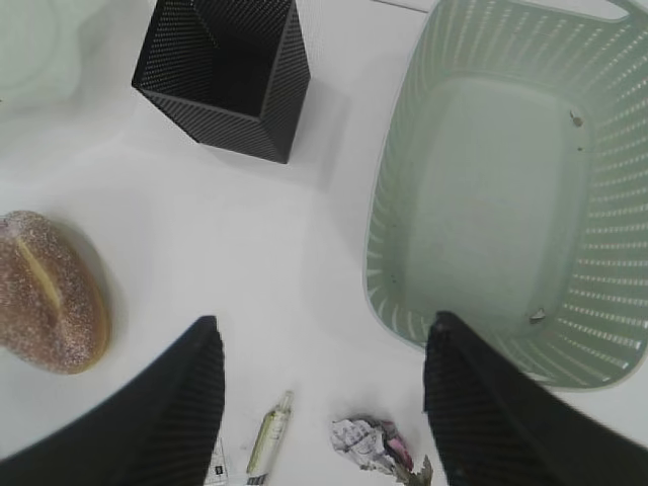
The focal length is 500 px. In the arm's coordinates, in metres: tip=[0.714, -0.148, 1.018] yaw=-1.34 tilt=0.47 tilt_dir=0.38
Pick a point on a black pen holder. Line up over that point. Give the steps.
Black pen holder: at (224, 77)
Going straight down, the gripper lands at: (339, 270)
Error right in the picture: about -0.085 m
Error up in the picture: about 0.142 m
Picture right, in the arm's axes = (cos(yaw), sin(yaw)) = (cos(-1.34), sin(-1.34)) = (0.229, -0.973)
Picture up, in the arm's axes = (-sin(yaw), cos(yaw)) = (0.973, 0.229)
Move = error right * picture right + error up * picture up = -0.085 * (0.229, -0.973) + 0.142 * (0.973, 0.229) = (0.119, 0.115) m
Goal = tip + move = (0.714, -0.148) + (0.119, 0.115) = (0.833, -0.033) m
Length of the move = sqrt(0.119^2 + 0.115^2) = 0.165 m
Lined up already (within 0.02 m)? 0.165 >= 0.02, so no
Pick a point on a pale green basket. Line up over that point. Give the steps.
Pale green basket: at (396, 203)
Going straight down, the gripper lands at: (339, 270)
Error right in the picture: about 0.041 m
Error up in the picture: about 0.047 m
Picture right, in the arm's axes = (cos(yaw), sin(yaw)) = (cos(-1.34), sin(-1.34)) = (0.229, -0.973)
Picture up, in the arm's axes = (-sin(yaw), cos(yaw)) = (0.973, 0.229)
Move = error right * picture right + error up * picture up = 0.041 * (0.229, -0.973) + 0.047 * (0.973, 0.229) = (0.055, -0.029) m
Goal = tip + move = (0.714, -0.148) + (0.055, -0.029) = (0.769, -0.177) m
Length of the move = sqrt(0.055^2 + (-0.029)^2) = 0.062 m
Lined up already (within 0.02 m)? 0.062 >= 0.02, so no
